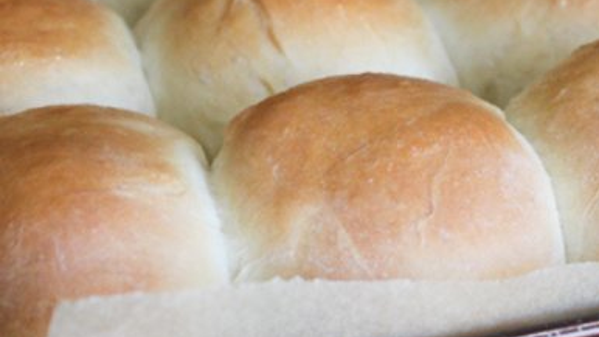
Q: Would you say the dinner roll at (x=382, y=187) sits under 20 centimetres away from the camera? Write 1 for yes and 0 for no.
A: 0
Q: Find the distance between the surface at (x=51, y=281) and the camera. Roughly is fine. Answer in a sentence.
A: The estimated depth of the surface at (x=51, y=281) from the camera is 42 centimetres.
Q: For this image, determine the depth of the surface at (x=391, y=190). Roughly is fine. Answer in a sentence.
A: The camera sees the surface at (x=391, y=190) at a depth of 43 centimetres.
Q: Give the depth of the surface at (x=135, y=188) relative to the camera. Roughly is fine. Answer in a sentence.
A: From where the picture was taken, the surface at (x=135, y=188) is about 43 centimetres away.
Q: Can you tell how far the surface at (x=58, y=277) is from the camera? Roughly is fine. Answer in a sentence.
A: Looking through the camera, the surface at (x=58, y=277) is about 42 centimetres away.
Q: What's the distance between the surface at (x=391, y=190) and the surface at (x=135, y=188)? Roughly is fine. Answer in a sentence.
A: As the crow flies, the surface at (x=391, y=190) to the surface at (x=135, y=188) is 5 centimetres.
